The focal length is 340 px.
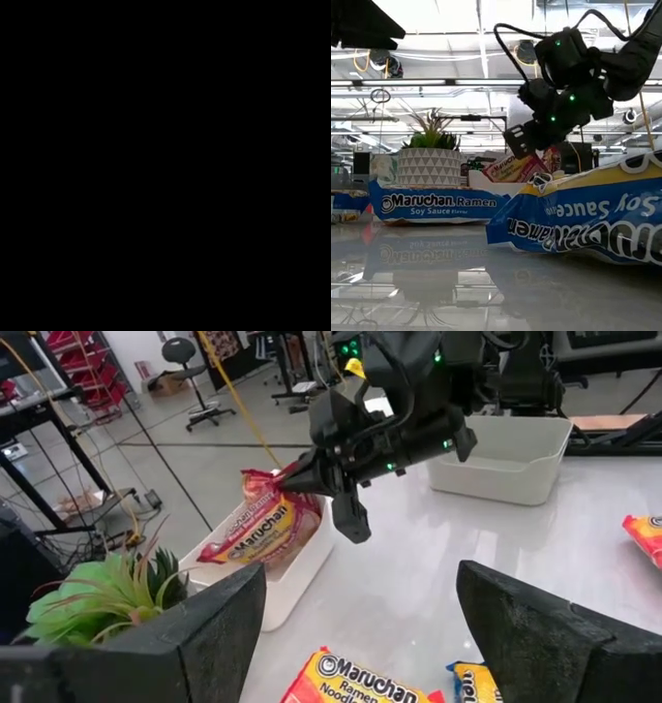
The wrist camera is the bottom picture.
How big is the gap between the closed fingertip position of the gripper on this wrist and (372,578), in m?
0.342

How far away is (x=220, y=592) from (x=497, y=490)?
1.661 ft

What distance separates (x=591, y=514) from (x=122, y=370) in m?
7.074

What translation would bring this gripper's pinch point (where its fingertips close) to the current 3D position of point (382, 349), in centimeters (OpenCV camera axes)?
(3.0, -16.1, 16.7)

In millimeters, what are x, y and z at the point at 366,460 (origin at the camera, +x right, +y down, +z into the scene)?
(33, -60, 338)

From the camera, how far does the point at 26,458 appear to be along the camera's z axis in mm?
4168

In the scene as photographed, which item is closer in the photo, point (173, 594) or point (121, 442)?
point (173, 594)

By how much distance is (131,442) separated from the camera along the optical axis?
4442mm

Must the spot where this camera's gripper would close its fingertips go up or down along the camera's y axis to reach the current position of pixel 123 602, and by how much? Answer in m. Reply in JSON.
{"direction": "down", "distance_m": 0.045}

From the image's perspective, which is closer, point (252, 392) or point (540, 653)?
point (540, 653)

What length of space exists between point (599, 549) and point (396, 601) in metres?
0.253

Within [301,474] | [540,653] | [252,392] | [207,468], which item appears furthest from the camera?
[252,392]

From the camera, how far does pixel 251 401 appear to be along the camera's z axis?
192.21 inches

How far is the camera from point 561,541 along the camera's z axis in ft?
1.385

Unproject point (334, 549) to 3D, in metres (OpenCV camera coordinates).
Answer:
(0.002, 0.045, 0.509)

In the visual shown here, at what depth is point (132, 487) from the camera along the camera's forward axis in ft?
10.306

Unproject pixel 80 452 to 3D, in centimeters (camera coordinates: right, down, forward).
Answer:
(-198.9, -52.6, 261.0)

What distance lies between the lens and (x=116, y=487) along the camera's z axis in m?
3.209

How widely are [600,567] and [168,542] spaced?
91.99 inches

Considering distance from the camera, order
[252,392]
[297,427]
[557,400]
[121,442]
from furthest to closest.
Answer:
[252,392], [121,442], [297,427], [557,400]

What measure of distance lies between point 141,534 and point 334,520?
250.7cm

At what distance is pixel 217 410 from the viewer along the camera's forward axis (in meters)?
4.596

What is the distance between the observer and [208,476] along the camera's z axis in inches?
117.94

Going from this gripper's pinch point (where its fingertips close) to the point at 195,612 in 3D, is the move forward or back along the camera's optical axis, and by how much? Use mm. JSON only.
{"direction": "back", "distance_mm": 40}

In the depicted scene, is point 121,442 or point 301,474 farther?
point 121,442

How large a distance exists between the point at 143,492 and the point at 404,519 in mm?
3056

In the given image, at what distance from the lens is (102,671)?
41mm
